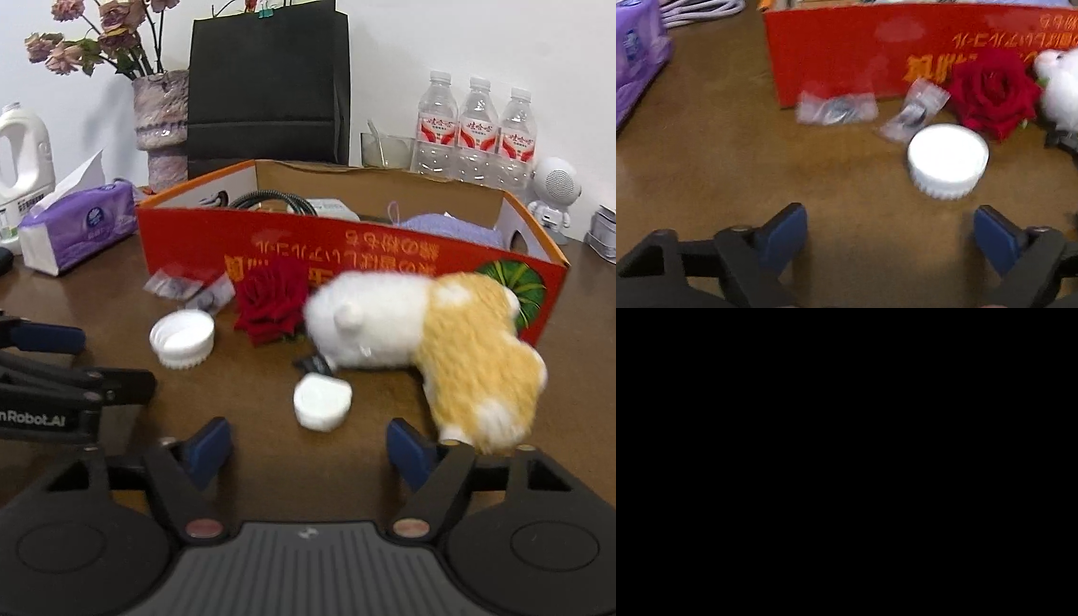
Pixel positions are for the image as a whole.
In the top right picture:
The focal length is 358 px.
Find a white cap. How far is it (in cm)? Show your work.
Location: (947, 160)
Endpoints: (908, 143), (980, 177)
Span in pixels = sqrt((980 - 908)^2 + (177 - 143)^2) = 80 px
True span ≈ 4.1 cm
Distance = focal length * true span / span in pixels = 358 * 4.1 / 80 = 18.3 cm
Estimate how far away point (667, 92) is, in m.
0.252
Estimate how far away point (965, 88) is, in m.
0.219
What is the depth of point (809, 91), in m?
0.228
